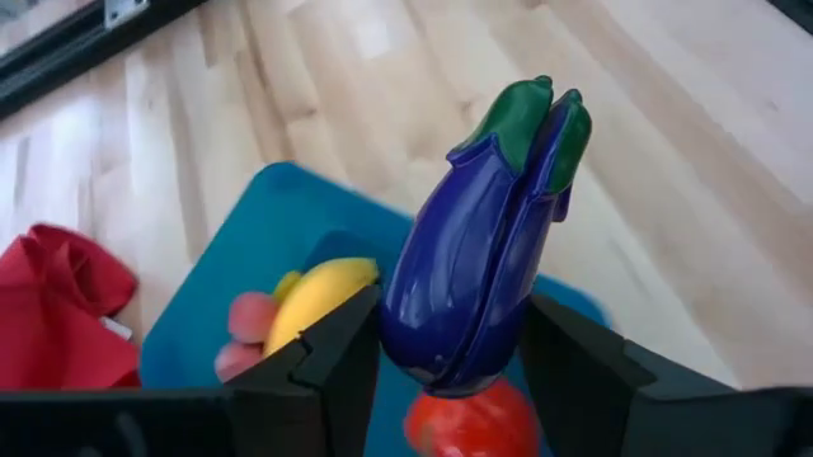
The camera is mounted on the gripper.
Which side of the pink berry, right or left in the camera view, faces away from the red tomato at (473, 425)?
left
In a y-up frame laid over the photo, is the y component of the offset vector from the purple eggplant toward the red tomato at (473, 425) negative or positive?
negative
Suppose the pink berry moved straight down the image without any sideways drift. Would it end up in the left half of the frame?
yes
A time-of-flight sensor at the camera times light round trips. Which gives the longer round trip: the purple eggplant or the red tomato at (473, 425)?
the red tomato
